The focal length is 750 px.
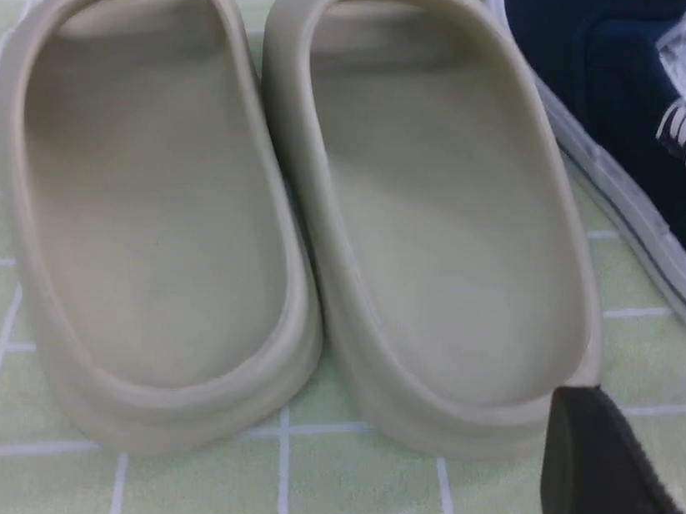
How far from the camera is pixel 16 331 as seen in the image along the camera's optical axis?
264 mm

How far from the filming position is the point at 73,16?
313 millimetres

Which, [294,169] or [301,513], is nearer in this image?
[301,513]

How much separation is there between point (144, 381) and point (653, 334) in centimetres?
17.1

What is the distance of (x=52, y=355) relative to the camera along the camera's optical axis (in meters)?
0.23

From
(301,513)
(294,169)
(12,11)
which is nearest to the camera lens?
(301,513)

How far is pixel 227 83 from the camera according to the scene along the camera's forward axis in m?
0.30

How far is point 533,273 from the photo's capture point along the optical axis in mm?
251

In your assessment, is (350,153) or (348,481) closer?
(348,481)

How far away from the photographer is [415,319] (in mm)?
243

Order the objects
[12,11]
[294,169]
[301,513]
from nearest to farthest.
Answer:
[301,513], [294,169], [12,11]

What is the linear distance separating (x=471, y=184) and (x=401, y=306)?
6.3 cm

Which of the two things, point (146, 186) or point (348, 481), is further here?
point (146, 186)

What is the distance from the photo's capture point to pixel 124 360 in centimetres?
23.6

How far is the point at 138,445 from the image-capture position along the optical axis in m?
0.23

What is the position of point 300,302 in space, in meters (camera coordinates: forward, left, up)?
(0.236, 0.013, -0.014)

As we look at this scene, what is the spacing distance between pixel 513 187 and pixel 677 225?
0.06 m

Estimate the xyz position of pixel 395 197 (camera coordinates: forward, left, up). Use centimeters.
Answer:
(27.9, -2.0, 2.2)

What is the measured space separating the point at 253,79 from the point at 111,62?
6.6 cm

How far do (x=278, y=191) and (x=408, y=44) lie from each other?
0.09 meters

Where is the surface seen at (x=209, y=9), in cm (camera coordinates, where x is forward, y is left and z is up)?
(31.6, 5.5, 10.3)

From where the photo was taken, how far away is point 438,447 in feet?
0.72

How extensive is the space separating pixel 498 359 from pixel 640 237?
0.08m
